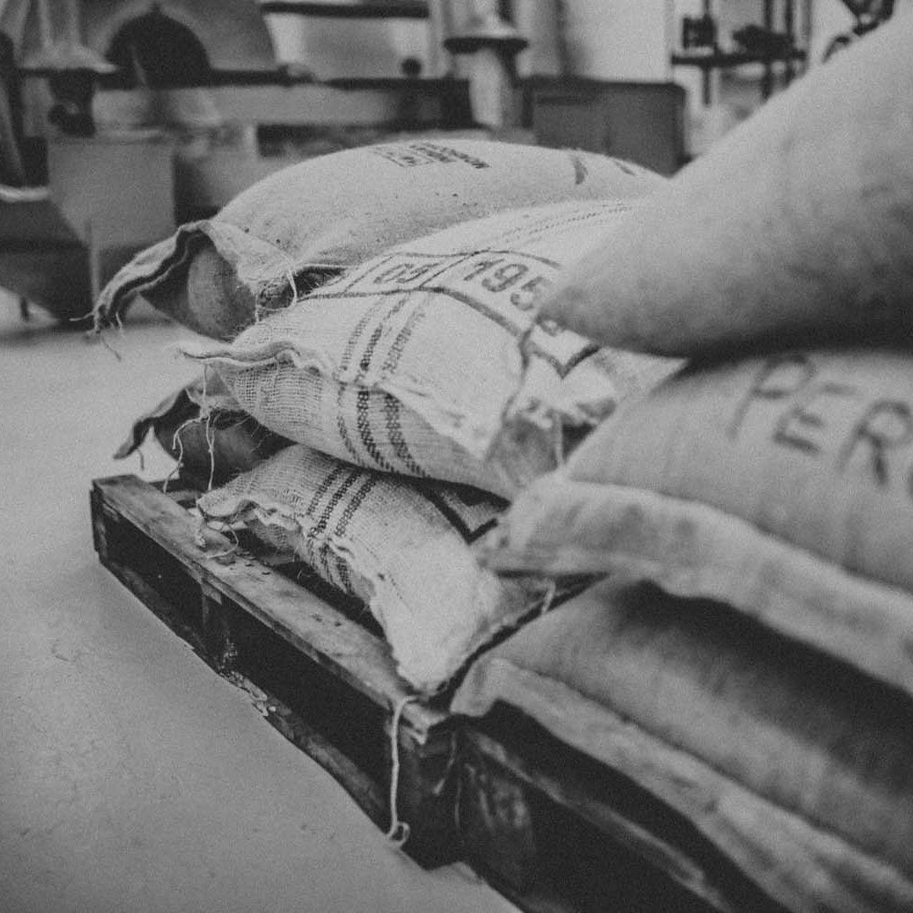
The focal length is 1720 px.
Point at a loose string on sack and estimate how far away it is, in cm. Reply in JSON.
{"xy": [396, 825], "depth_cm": 184.7}
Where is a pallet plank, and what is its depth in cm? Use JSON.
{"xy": [269, 599], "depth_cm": 212.2}
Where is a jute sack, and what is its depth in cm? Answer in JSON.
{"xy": [347, 221], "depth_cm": 237.0}
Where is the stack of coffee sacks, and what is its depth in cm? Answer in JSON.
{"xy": [403, 364], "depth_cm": 196.7}
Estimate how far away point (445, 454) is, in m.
1.967
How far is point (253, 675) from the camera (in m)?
2.193
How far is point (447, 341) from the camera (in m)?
1.949
